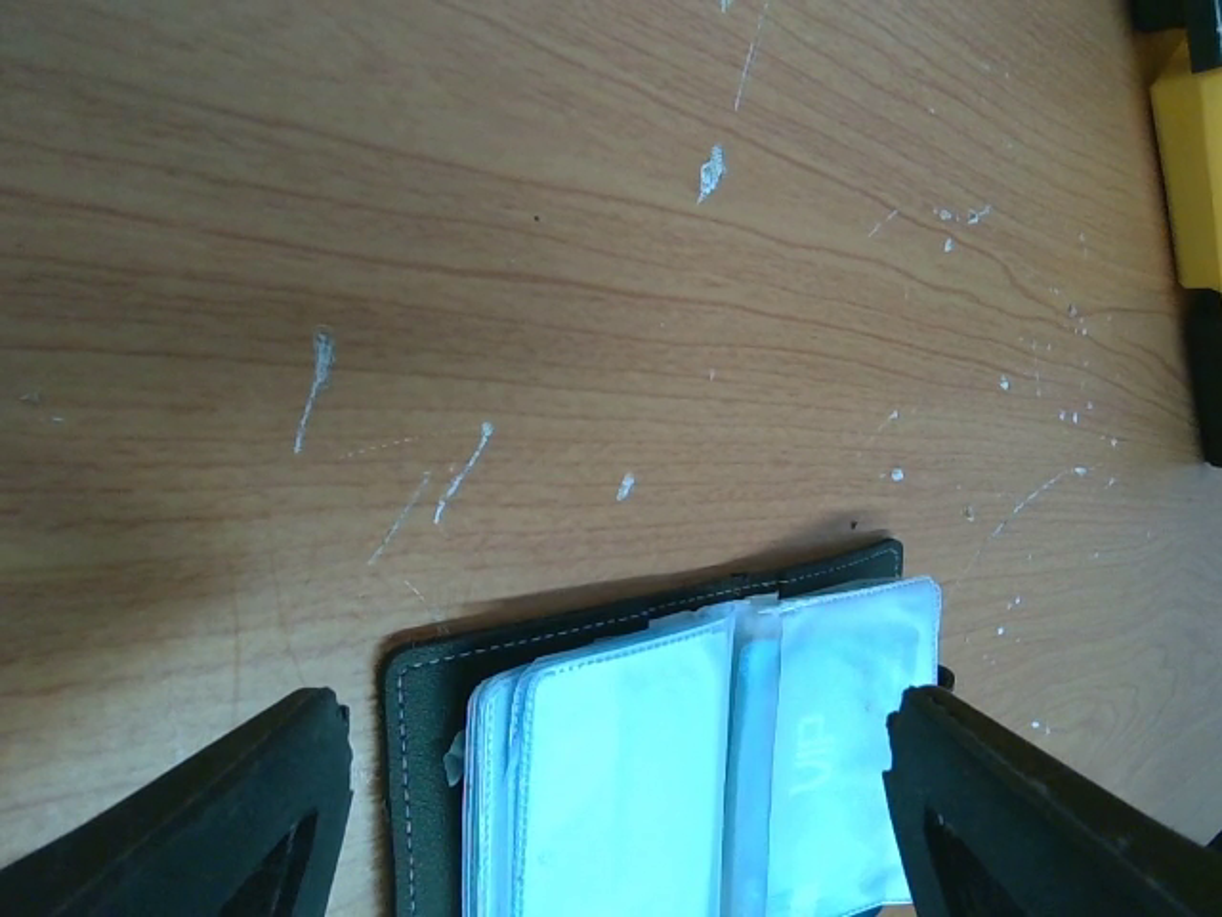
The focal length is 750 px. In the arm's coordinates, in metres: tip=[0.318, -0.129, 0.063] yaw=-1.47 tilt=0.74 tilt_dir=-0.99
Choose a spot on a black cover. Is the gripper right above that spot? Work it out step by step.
Black cover: pixel (430, 679)
Where the gripper would land: (445, 632)
Error right in the image ≈ -0.003 m
Error up in the image ≈ -0.008 m
Image right, in the arm's axes = (cos(yaw), sin(yaw)) = (cos(-1.47), sin(-1.47)) = (0.101, -0.995)
Image up, in the arm's axes = (-sin(yaw), cos(yaw)) = (0.995, 0.101)
Move = error right * image right + error up * image up = -0.003 * (0.101, -0.995) + (-0.008) * (0.995, 0.101) = (-0.008, 0.002) m
Target = tip + move = (0.318, -0.129) + (-0.008, 0.002) = (0.310, -0.127) m
Distance to move = sqrt((-0.008)^2 + 0.002^2) = 0.008 m
Lined up (within 0.02 m)? 0.008 < 0.02, so yes
